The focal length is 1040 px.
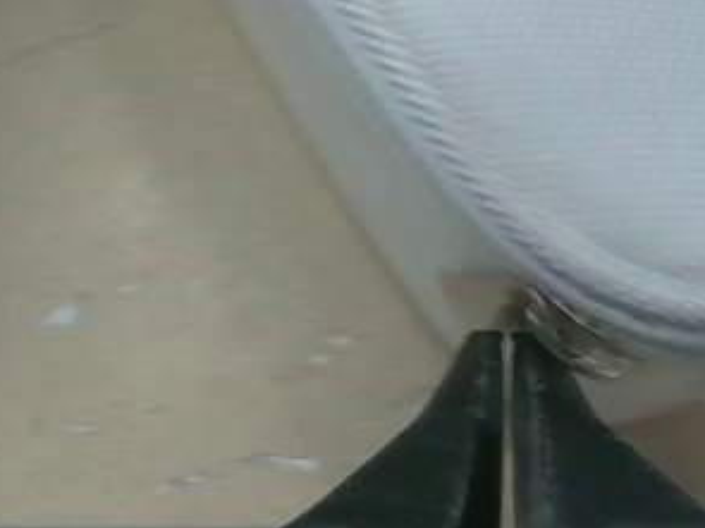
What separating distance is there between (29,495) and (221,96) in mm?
88

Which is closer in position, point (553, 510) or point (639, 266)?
point (553, 510)

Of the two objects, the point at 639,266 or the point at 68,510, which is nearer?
the point at 639,266

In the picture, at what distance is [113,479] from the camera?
0.207 m

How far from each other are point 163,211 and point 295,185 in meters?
0.027

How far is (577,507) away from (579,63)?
76mm

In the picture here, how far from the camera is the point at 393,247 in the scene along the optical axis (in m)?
0.216

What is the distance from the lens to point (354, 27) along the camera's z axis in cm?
14.0

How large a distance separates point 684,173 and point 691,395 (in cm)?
8.5

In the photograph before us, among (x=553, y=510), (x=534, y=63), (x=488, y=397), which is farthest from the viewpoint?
(x=534, y=63)

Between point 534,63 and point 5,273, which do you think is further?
point 5,273

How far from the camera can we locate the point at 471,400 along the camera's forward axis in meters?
0.113

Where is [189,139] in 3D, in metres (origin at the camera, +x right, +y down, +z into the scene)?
(-0.033, -0.026, 0.226)

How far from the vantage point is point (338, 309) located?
0.214 meters

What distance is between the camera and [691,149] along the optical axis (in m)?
0.134

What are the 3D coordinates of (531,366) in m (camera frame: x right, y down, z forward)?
(0.022, 0.012, 0.124)

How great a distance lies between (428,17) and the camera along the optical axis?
0.466 feet

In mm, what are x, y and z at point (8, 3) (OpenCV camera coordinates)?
(-73, -56, 237)

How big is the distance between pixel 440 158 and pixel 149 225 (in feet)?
0.337

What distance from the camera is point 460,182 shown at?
0.132m

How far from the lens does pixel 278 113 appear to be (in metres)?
0.227

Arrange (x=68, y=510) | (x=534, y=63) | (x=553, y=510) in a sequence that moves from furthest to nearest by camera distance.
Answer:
(x=68, y=510)
(x=534, y=63)
(x=553, y=510)

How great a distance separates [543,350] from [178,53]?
0.131 m
